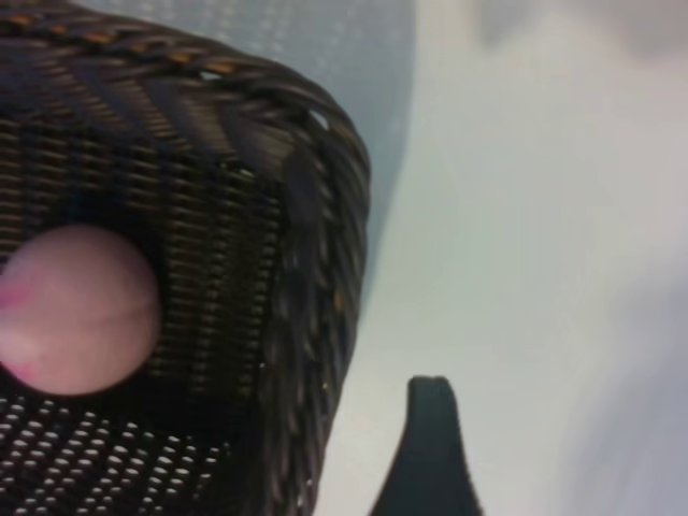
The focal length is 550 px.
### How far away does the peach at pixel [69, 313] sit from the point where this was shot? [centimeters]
18.2 centimeters.

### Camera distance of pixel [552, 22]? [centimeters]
18.8 centimeters.

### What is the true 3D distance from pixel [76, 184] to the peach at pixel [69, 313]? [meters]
0.053 meters.

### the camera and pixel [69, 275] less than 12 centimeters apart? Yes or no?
No.

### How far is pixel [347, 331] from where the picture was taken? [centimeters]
15.6 centimeters.

